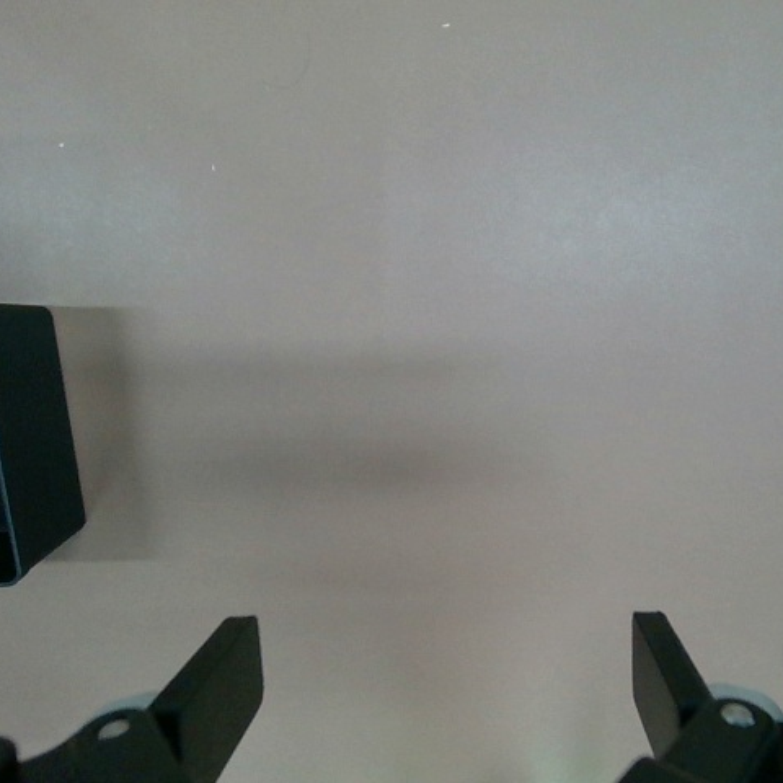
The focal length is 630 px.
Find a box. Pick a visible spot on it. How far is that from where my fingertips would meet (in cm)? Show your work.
Where the fingertips would meet: at (447, 623), depth ~ 16.4 cm
Box: at (13, 441), depth ~ 52.4 cm
Ahead = object depth - fingertip depth = 52.4 - 16.4 = 36.0 cm
Right of the fingertips ~ -38.7 cm
Down from the fingertips ~ -2.0 cm
Total distance = sqrt(ahead**2 + right**2 + down**2) = sqrt(36.0**2 + (-38.7)**2 + (-2.0)**2) = 52.9 cm
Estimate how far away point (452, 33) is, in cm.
54.2
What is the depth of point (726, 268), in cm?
57.3
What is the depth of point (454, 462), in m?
0.614
